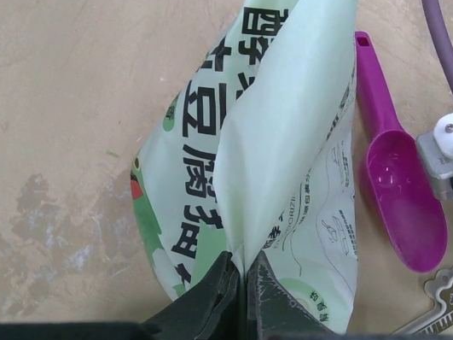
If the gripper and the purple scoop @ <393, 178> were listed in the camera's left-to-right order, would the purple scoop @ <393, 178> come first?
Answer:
no
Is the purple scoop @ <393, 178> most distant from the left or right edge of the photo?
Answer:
left
